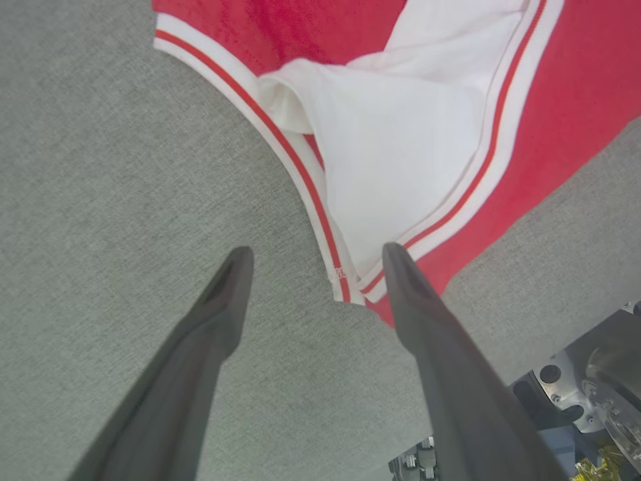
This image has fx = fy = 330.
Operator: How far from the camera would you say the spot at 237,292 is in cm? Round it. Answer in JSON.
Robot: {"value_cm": 9}
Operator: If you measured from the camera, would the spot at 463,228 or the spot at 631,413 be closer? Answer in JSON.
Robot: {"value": "spot at 463,228"}
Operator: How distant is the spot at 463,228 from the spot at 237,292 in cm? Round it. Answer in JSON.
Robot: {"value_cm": 12}
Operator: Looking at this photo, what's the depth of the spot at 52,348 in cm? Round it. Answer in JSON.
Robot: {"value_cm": 19}
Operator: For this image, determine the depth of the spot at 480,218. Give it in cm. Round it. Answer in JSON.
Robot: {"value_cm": 17}
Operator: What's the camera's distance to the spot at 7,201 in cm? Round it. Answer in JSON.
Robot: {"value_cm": 17}
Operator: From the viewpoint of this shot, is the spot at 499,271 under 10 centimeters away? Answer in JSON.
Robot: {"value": false}
